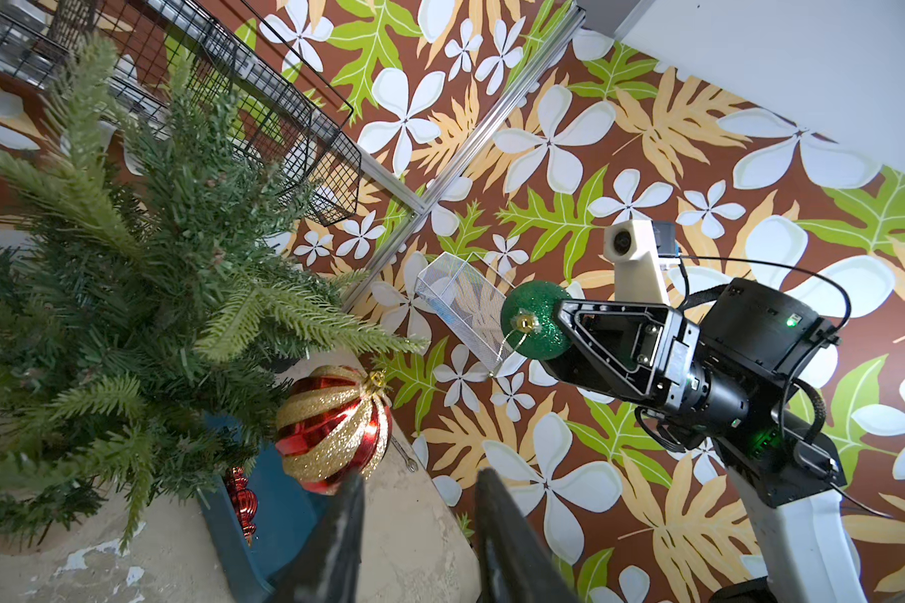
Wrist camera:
Query: Which way should the end effector shift to line up with the red-and-gold ball near x=333, y=421, left or right?
Result: Confirmed: left.
Query: Which way should the end effector shift to line up with the green glitter ball near x=531, y=329, left or right?
Result: Confirmed: right.
Query: From the tips of the fingers, how far forward along the approach axis is the green glitter ball near x=531, y=329?
Result: About 13.9 centimetres.
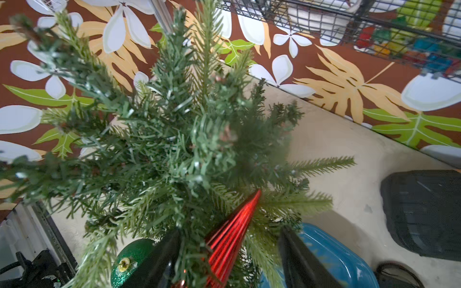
Query: Which way should the end effector shift to line up with the green glitter ball near x=135, y=252, left or right?
Result: Confirmed: left.
Query: From the tips of the fingers, how far forward along the approach axis is the green glitter ball near x=135, y=252?
Result: About 5.3 centimetres.
